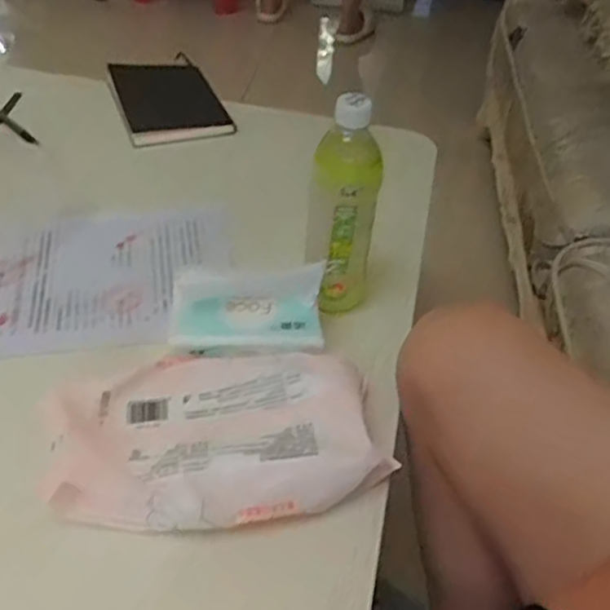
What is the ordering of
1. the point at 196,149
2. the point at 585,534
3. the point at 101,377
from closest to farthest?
1. the point at 585,534
2. the point at 101,377
3. the point at 196,149

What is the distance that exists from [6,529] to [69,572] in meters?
0.06

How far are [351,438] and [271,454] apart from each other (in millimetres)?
62

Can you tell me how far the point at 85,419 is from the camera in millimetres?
500

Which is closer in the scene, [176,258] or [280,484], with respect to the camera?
[280,484]

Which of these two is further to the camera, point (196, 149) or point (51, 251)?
point (196, 149)

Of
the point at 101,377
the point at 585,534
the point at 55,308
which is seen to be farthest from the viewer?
the point at 55,308

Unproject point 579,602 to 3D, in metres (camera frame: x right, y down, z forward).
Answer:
(0.165, 0.179, 0.392)

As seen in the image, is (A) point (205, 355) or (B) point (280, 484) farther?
(A) point (205, 355)

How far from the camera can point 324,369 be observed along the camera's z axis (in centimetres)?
53.2

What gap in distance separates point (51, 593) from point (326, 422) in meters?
0.25

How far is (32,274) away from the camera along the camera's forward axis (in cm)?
66.0

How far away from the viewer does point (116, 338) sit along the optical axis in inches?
23.79

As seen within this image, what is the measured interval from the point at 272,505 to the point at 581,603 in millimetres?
209

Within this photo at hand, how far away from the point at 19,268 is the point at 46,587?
0.32 meters

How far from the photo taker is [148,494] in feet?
1.52

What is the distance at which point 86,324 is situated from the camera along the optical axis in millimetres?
619

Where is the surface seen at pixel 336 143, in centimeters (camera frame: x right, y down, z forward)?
(2.6, -13.2, 53.4)

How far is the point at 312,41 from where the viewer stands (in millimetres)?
2209

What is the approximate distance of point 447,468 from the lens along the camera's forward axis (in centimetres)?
50.5

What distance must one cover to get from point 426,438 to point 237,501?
0.536 ft

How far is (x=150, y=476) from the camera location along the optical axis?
469 mm

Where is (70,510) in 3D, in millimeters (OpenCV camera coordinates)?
(-167, 146, 464)
